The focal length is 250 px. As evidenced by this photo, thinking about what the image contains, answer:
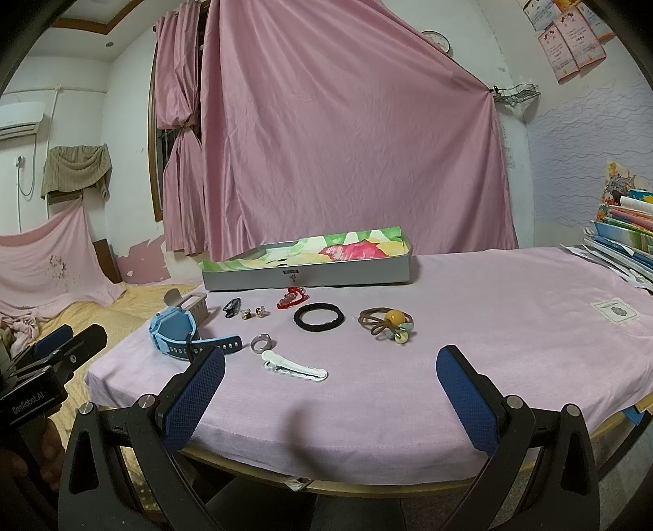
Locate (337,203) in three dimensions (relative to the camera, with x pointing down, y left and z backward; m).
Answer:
(-0.340, -0.045, -1.157)

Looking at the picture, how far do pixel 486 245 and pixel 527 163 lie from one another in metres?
0.595

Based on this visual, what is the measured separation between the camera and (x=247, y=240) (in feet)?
3.746

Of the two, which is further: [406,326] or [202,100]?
[202,100]

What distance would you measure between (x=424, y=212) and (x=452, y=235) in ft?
0.574

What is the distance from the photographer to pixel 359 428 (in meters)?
0.126

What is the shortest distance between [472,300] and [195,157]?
176.4 centimetres

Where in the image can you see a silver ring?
[261,342]

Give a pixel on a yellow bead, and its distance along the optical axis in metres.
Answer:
[395, 316], 0.206 metres

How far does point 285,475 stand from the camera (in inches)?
4.96

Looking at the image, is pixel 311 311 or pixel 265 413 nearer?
pixel 265 413

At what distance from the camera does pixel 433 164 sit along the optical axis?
1035mm

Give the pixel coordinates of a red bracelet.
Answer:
(292, 298)

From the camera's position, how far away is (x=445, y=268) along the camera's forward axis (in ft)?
1.204

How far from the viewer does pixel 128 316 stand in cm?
106.0

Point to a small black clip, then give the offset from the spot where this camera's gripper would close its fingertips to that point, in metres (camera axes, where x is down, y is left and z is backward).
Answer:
(232,307), offset (0.006, 0.128, -0.183)

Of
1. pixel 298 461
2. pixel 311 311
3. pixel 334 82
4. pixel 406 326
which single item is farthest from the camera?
pixel 334 82

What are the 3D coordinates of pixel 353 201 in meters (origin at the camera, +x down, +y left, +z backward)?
(-0.351, -0.118, -1.146)

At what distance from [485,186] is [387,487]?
1288mm

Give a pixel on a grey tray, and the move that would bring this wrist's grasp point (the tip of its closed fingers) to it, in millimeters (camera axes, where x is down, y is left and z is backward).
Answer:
(310, 276), offset (-35, 25, -217)

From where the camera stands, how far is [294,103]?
42.04 inches

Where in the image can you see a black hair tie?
(319, 317)

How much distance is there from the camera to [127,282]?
193.1 cm
